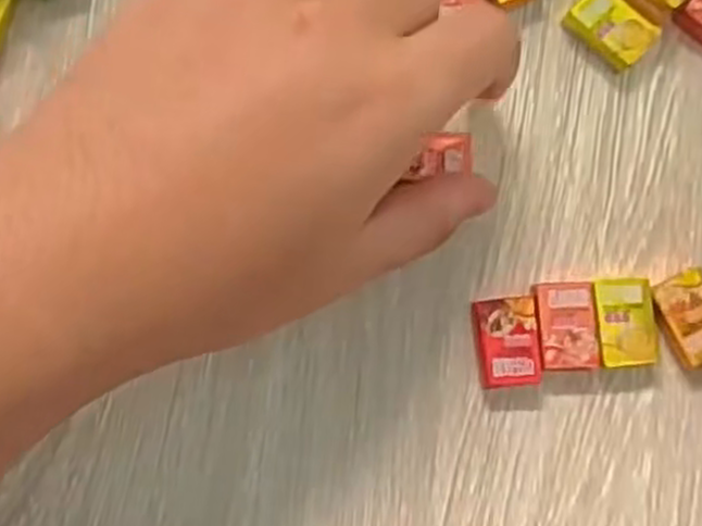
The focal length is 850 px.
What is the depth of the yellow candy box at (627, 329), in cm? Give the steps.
Opposite edges: (622, 278), (632, 368)
Physical span ≈ 2.7 cm
Span in pixels = √((632 − 622)² + (368 − 278)²) = 91 px
Depth = focal length × physical span ÷ span in pixels = 850 × 2.7 ÷ 91 = 25.2 cm
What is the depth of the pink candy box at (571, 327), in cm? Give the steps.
Opposite edges: (561, 282), (573, 372)
Physical span ≈ 2.7 cm
Span in pixels = √((573 − 561)² + (372 − 282)²) = 91 px
Depth = focal length × physical span ÷ span in pixels = 850 × 2.7 ÷ 91 = 25.2 cm
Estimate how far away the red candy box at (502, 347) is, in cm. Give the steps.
Opposite edges: (502, 297), (512, 388)
Physical span ≈ 2.7 cm
Span in pixels = √((512 − 502)² + (388 − 297)²) = 92 px
Depth = focal length × physical span ÷ span in pixels = 850 × 2.7 ÷ 92 = 24.9 cm
